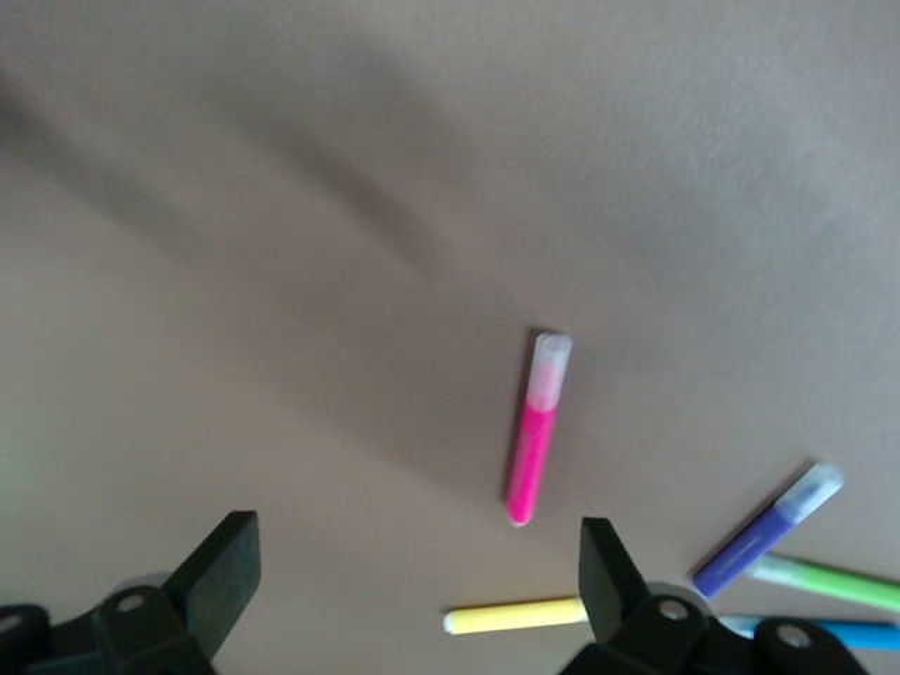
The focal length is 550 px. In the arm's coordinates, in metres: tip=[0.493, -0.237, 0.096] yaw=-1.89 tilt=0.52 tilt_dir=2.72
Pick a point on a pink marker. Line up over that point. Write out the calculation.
Pink marker: at (551, 348)
Spot straight below the gripper: (442, 350)
Gap right in the picture ≈ 0.048 m
Gap up in the picture ≈ 0.007 m
Picture right, in the arm's axes = (cos(yaw), sin(yaw)) = (cos(-1.89), sin(-1.89)) = (-0.314, -0.949)
Picture up, in the arm's axes = (-sin(yaw), cos(yaw)) = (0.949, -0.314)
Move = gap right * picture right + gap up * picture up = 0.048 * (-0.314, -0.949) + 0.007 * (0.949, -0.314) = (-0.008, -0.048) m
Target = tip + move = (0.493, -0.237) + (-0.008, -0.048) = (0.485, -0.285) m
Distance to move = sqrt((-0.008)^2 + (-0.048)^2) = 0.049 m
Lined up to begin with (within 0.02 m)? 0.049 >= 0.02, so no
